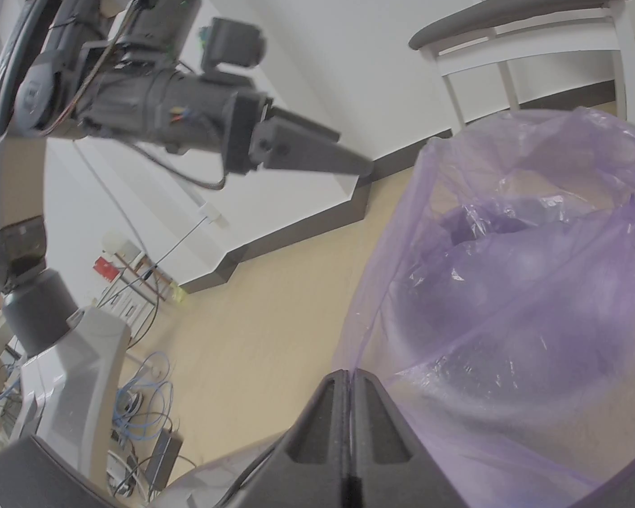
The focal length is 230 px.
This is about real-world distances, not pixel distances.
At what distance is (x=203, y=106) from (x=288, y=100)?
655 millimetres

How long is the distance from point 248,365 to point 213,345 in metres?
0.29

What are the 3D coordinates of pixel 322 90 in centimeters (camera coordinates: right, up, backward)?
(0.5, 63.1, -78.6)

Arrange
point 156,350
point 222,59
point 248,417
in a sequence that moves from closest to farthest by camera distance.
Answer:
1. point 222,59
2. point 248,417
3. point 156,350

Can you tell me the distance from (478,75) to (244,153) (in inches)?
37.14

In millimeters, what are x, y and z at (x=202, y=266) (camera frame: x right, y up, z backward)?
(-626, -66, -1205)

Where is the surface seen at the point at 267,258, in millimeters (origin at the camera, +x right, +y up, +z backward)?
(-243, -20, -1123)

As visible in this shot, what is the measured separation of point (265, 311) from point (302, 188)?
0.46 m

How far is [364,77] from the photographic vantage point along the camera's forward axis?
2.339 ft

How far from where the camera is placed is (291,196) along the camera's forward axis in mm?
864

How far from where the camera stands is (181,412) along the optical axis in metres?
0.69

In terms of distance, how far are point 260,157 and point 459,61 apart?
16.67 inches

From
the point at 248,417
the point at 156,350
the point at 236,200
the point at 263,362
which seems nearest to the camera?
the point at 248,417

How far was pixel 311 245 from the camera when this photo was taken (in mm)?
960

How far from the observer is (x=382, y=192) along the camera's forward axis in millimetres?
903

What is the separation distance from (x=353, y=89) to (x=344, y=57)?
12.7 cm

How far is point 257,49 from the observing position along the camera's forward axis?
0.12 m

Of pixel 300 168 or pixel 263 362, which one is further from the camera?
pixel 263 362

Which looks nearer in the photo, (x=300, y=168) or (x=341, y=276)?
(x=300, y=168)

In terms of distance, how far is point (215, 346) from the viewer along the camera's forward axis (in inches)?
33.45

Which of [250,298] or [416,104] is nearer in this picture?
[416,104]

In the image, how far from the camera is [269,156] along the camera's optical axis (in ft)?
0.39

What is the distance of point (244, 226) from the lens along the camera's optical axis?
1.05 m
